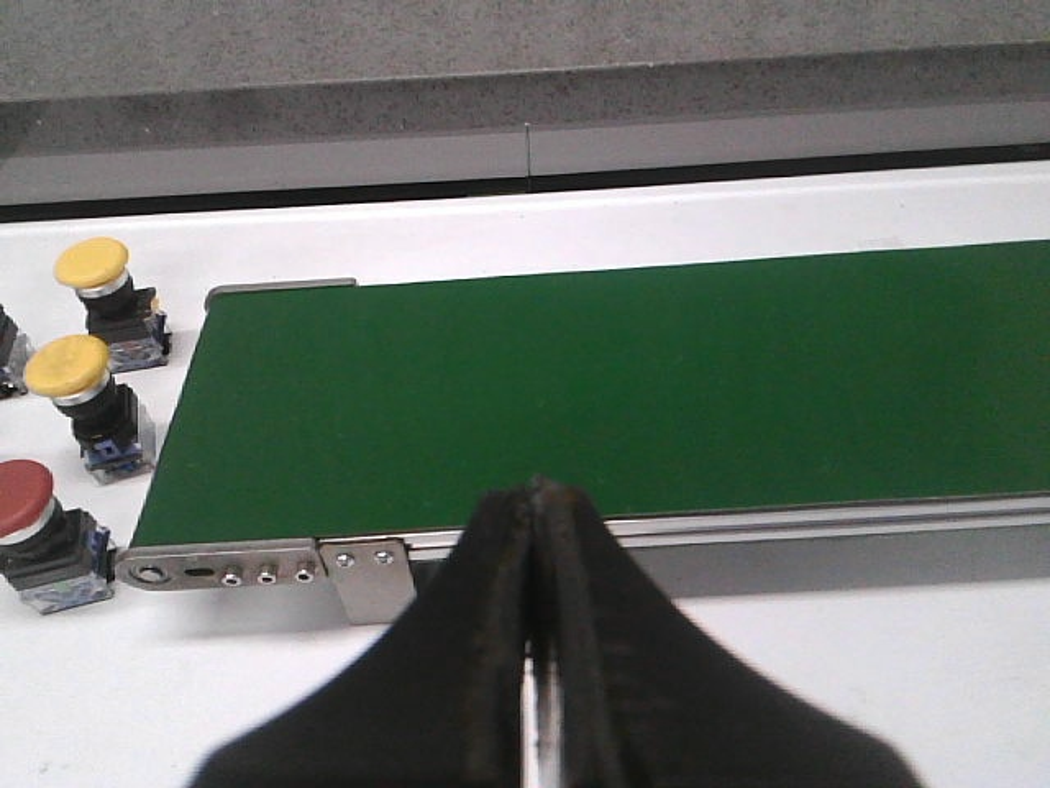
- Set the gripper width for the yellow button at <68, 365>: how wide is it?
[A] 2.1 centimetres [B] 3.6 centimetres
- [B] 3.6 centimetres
